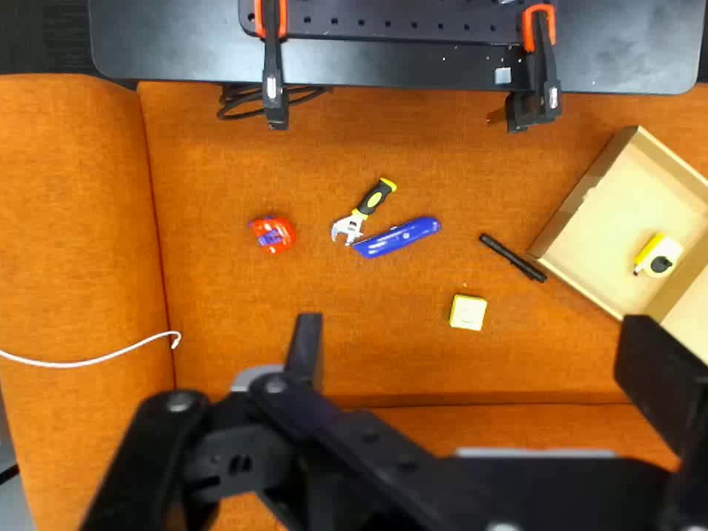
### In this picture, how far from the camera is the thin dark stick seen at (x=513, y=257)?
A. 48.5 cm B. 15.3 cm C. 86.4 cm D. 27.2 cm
C. 86.4 cm

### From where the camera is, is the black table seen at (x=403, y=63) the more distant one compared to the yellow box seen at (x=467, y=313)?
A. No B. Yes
A. No

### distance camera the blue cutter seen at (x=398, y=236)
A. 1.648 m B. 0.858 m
B. 0.858 m

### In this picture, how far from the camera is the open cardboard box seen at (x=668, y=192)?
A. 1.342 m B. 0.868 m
B. 0.868 m

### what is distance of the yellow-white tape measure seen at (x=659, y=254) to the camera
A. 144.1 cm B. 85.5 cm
B. 85.5 cm

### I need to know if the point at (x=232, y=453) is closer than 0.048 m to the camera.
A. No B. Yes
A. No

